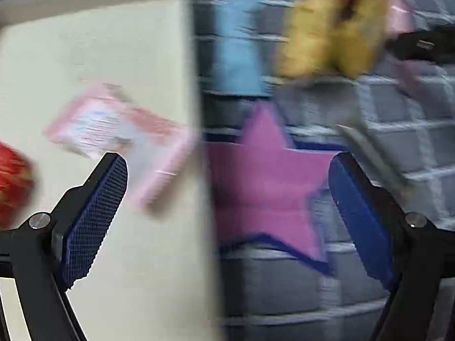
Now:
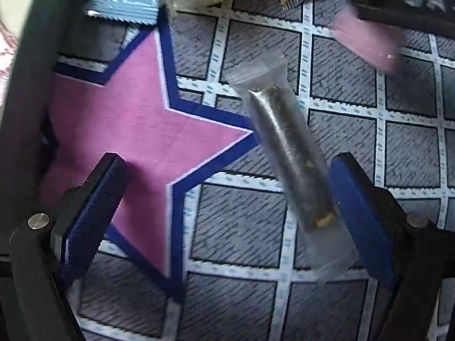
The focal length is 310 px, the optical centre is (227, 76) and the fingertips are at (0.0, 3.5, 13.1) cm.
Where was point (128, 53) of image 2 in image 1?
[252, 118]
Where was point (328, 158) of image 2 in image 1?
[398, 161]
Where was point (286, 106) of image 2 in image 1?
[367, 133]
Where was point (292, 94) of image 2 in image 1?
[367, 124]
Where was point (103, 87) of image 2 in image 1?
[241, 144]
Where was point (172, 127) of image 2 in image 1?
[296, 161]
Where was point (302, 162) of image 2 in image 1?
[387, 166]
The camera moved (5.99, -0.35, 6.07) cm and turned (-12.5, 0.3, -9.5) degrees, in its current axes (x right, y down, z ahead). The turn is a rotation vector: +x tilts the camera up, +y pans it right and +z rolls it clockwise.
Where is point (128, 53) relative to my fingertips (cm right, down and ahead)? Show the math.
Same point in image 1: (252, 118)
Lens distortion: small
Without the rotation = (252, 118) rotated by (12.5, -0.3, 9.5) degrees = (249, 54)
Parallax in x = 249 - 128 = 121 px
Pixels from centre = 249 - 227 = 22 px
Depth = (focal length * move right - pixels from centre * move ahead) / parallax = (310 * 5.99 - 22 * 6.07) / 121 = (1856.9 - 133.54) / 121 = 1723.36 / 121 = 14.2 cm
Right of the camera ~ -4.8 cm
Down from the camera ~ -1.1 cm
From the fingertips = (right, down, depth) - fingertips = (-4.8, -1.1, 14.2) - (0.0, 3.5, 13.1) = (-4.8, -4.6, 1.1) cm
Would closing now pinch that exact spot? no
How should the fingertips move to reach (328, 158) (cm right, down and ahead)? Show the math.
Same point in image 1: (398, 161)
Lens distortion: too large to triangulate
Estimated depth ~ 13.0 cm
Right of the camera ~ 4.5 cm
Down from the camera ~ 3.7 cm
From the fingertips = (right, down, depth) - fingertips = (4.5, 3.7, 13.0) - (0.0, 3.5, 13.1) = (4.5, 0.2, -0.1) cm
Would closing now pinch that exact spot? maybe
